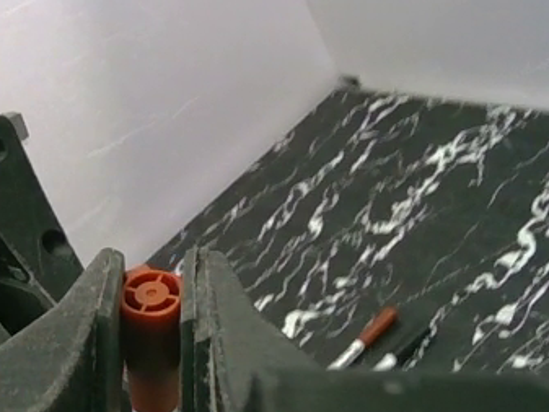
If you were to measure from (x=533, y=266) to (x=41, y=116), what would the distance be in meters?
0.524

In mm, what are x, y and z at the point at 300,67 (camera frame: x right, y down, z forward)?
(33, -193, 989)

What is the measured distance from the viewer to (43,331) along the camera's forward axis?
0.095 m

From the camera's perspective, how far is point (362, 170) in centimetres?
82.4

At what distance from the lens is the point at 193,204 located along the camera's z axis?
90.1 cm

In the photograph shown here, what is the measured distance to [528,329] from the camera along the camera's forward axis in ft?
1.861

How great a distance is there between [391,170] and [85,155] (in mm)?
352

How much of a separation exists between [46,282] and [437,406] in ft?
0.578

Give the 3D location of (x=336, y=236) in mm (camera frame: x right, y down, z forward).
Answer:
(61, 32, 748)

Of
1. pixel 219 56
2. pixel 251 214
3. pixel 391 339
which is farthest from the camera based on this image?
pixel 219 56

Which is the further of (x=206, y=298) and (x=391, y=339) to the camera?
(x=391, y=339)

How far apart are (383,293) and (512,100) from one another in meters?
0.296

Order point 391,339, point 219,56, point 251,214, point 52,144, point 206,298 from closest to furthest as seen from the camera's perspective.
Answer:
point 206,298 < point 391,339 < point 52,144 < point 251,214 < point 219,56

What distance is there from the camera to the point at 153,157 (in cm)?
87.3

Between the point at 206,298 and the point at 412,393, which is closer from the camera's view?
the point at 412,393

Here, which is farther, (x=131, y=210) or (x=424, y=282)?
(x=131, y=210)

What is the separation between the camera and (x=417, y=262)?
2.198 ft

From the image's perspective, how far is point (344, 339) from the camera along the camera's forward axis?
2.084 ft

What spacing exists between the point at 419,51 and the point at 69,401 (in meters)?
0.863

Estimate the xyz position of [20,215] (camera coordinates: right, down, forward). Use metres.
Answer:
(-0.073, 0.003, 0.196)

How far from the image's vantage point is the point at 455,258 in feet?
2.153

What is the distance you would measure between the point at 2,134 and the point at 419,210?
574 millimetres

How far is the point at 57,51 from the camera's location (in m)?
0.766
